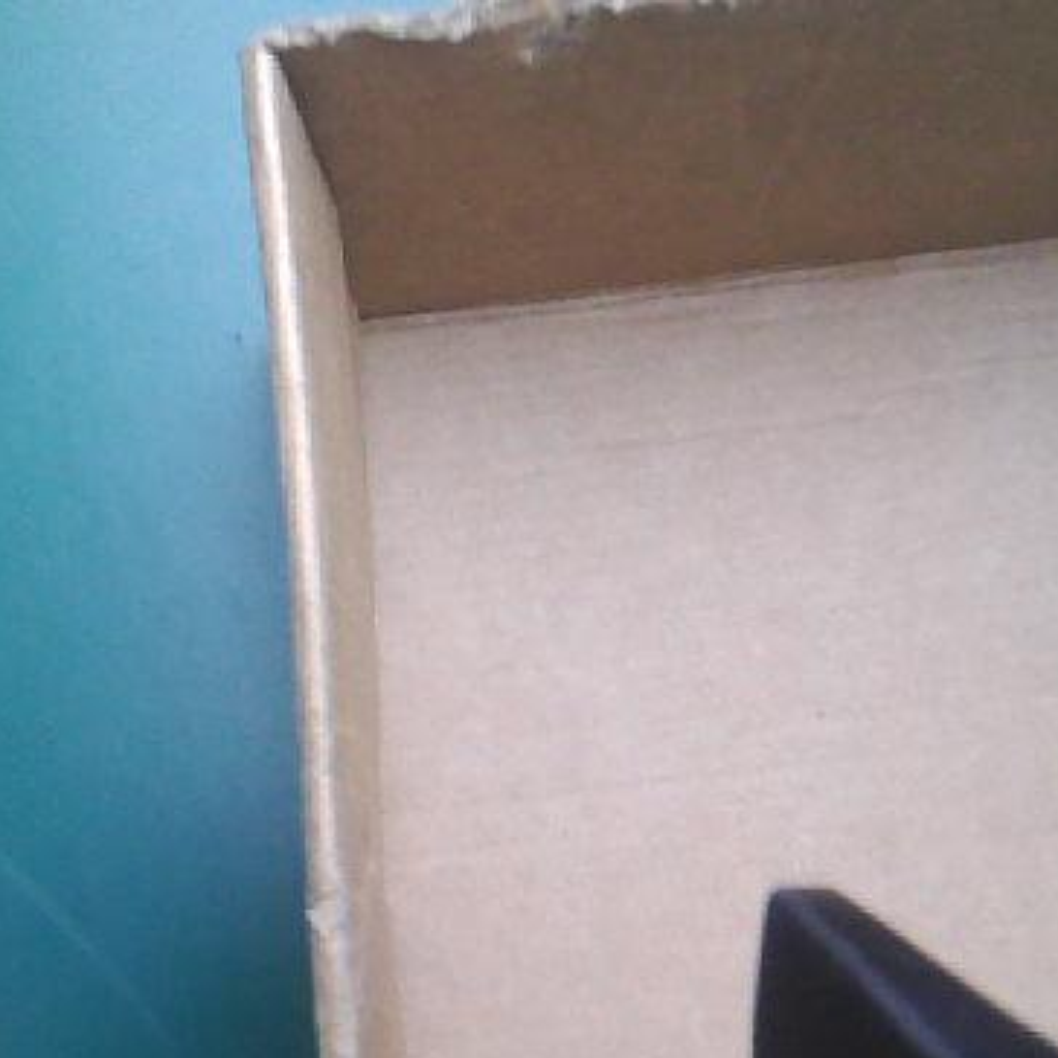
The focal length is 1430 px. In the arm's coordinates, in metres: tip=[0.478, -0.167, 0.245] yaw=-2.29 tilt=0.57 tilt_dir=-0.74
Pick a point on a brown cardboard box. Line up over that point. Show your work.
Brown cardboard box: at (783, 379)
Spot straight below the gripper: (353, 962)
Error right in the image: about 0.086 m
Error up in the image: about 0.107 m
Image right, in the arm's axes = (cos(yaw), sin(yaw)) = (cos(-2.29), sin(-2.29)) = (-0.659, -0.752)
Image up, in the arm's axes = (-sin(yaw), cos(yaw)) = (0.752, -0.659)
Move = error right * image right + error up * image up = 0.086 * (-0.659, -0.752) + 0.107 * (0.752, -0.659) = (0.024, -0.135) m
Goal = tip + move = (0.478, -0.167) + (0.024, -0.135) = (0.502, -0.302) m
Distance to move = sqrt(0.024^2 + (-0.135)^2) = 0.137 m
Lined up to begin with (within 0.02 m)? 0.137 >= 0.02, so no
